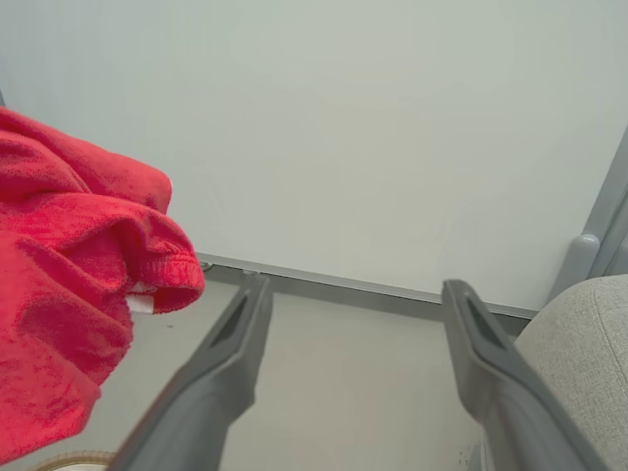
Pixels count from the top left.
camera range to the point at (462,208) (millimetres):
649
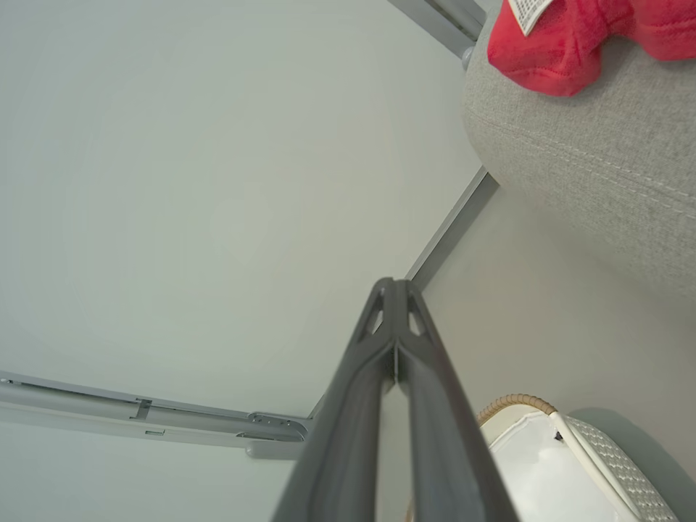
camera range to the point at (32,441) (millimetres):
686
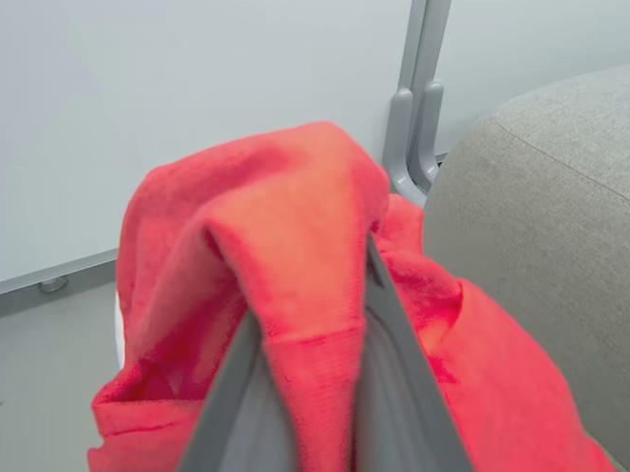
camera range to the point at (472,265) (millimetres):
521
